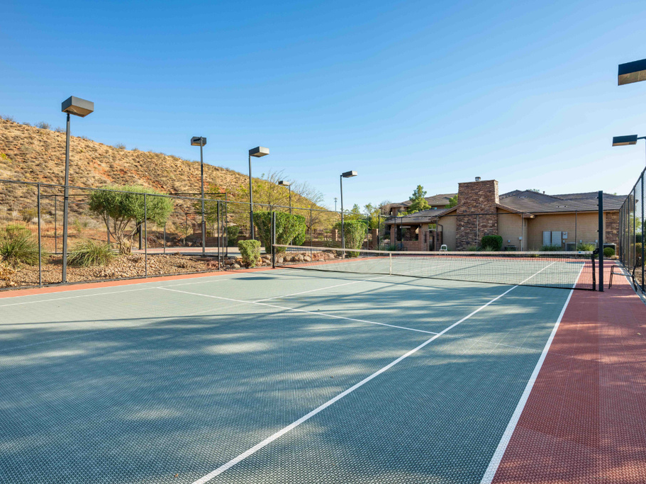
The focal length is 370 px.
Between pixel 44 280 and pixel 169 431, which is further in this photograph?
pixel 44 280

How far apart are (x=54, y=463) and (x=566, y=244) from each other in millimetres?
31016

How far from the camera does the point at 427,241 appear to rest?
30518 mm

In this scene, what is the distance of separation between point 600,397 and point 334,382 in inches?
98.9

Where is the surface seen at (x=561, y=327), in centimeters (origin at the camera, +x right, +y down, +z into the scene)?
(398, 142, 607)

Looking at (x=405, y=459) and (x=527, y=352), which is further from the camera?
(x=527, y=352)

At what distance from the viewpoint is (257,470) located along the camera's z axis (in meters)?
2.37

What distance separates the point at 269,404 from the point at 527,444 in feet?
6.77

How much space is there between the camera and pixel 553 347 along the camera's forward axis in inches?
194

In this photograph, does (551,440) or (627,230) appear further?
(627,230)

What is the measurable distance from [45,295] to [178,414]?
9.01 meters

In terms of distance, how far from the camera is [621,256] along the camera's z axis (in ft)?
60.5

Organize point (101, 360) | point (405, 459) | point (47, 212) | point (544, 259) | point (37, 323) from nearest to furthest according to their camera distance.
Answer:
point (405, 459) → point (101, 360) → point (37, 323) → point (544, 259) → point (47, 212)

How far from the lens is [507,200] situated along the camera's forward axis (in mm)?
33075

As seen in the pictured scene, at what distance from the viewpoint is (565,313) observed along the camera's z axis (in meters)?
7.14

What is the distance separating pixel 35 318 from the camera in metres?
7.08

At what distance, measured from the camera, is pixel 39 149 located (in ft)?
142

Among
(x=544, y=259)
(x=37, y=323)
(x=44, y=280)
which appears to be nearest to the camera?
(x=37, y=323)

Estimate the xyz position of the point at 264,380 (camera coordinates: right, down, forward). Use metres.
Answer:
(-0.60, 1.44, 3.91)

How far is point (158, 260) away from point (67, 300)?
305 inches

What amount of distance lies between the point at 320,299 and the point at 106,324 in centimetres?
434

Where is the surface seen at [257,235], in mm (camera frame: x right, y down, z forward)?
(-3741, -366, 21697)

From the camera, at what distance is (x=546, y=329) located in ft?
19.3
